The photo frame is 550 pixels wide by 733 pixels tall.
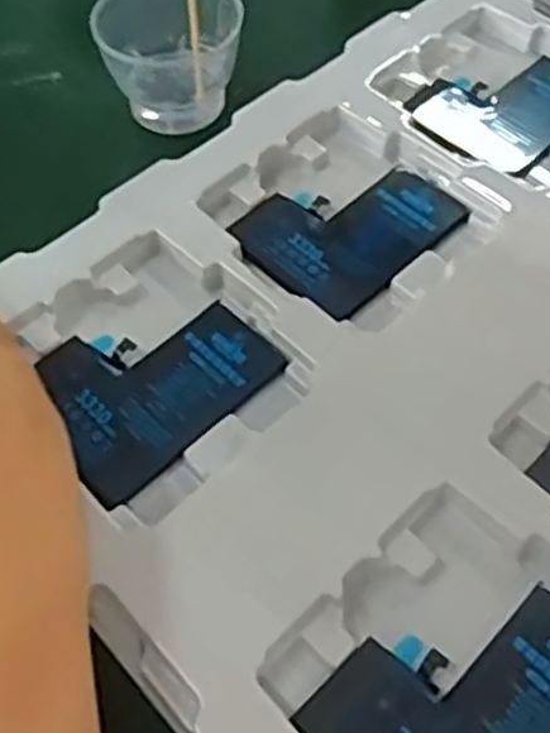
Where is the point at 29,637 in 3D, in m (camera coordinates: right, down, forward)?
(-0.058, 0.063, 0.216)

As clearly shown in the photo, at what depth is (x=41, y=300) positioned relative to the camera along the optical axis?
311 mm

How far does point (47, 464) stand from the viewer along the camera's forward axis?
0.24m

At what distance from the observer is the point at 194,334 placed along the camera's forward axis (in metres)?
0.31

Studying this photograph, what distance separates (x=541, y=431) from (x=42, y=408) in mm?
157

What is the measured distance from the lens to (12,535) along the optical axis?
0.723ft

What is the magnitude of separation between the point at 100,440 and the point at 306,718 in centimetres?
10.2

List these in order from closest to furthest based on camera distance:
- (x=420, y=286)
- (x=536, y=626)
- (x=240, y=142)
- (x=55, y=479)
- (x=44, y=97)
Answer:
1. (x=55, y=479)
2. (x=536, y=626)
3. (x=420, y=286)
4. (x=240, y=142)
5. (x=44, y=97)

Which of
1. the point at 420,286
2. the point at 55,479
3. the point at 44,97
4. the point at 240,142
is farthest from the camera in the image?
the point at 44,97

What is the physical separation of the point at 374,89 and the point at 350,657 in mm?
233

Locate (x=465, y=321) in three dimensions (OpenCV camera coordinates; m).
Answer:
(0.066, -0.016, 0.310)

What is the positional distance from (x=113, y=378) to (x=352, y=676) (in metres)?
0.12

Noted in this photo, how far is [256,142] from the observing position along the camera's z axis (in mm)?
353

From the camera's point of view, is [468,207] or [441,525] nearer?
[441,525]

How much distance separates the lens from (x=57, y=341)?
310 millimetres

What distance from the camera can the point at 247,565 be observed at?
0.867ft

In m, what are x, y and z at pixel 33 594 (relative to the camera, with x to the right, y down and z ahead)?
(-0.058, 0.054, 0.220)

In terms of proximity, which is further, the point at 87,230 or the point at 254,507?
the point at 87,230

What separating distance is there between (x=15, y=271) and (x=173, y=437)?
0.09 m

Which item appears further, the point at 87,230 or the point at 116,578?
the point at 87,230

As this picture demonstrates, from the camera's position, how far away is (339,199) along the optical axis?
0.35 m

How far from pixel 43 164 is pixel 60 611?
242 millimetres

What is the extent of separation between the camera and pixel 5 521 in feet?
0.72
